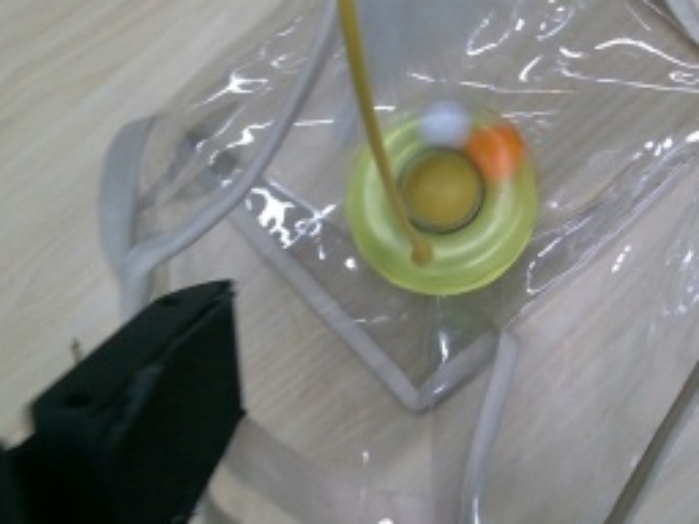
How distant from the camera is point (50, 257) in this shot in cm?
33.6

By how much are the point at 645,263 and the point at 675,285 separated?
0.020m

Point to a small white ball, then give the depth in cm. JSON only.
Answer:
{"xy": [443, 121], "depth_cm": 26.4}

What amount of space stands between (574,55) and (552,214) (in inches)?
3.33

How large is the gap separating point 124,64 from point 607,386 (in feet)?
1.002

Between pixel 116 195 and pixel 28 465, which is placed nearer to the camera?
pixel 28 465

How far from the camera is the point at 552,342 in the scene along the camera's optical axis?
29.8 centimetres

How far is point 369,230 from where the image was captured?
269mm

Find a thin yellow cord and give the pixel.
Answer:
[361, 91]

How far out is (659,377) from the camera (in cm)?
29.0

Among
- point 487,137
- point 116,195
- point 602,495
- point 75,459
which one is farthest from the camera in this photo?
point 602,495

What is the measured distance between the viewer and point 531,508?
29.8cm

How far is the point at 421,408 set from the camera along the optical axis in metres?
0.305

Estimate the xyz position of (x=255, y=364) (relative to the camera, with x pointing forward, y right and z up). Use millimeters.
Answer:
(320, -48, -54)

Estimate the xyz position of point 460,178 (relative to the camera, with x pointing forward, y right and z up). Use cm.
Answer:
(25.8, 4.9, 3.7)

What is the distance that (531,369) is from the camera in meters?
0.299

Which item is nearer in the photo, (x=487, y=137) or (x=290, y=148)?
(x=487, y=137)

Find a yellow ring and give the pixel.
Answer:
(443, 206)

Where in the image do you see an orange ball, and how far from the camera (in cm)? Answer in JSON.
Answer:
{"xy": [495, 148], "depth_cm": 25.5}

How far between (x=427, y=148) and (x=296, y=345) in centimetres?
12.5

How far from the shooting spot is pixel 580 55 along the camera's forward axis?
0.990 ft
